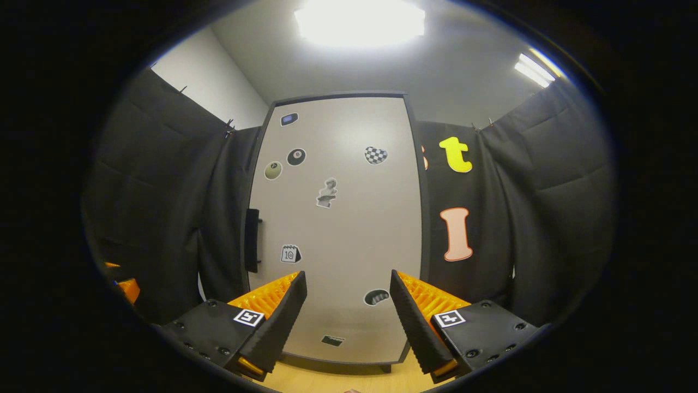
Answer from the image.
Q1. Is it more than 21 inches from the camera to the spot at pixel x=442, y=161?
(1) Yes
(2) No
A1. 1

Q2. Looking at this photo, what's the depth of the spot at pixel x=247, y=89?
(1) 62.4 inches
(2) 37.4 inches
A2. 1

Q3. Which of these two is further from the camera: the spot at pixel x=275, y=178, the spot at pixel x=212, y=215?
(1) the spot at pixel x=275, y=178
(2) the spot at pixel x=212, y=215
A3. 2

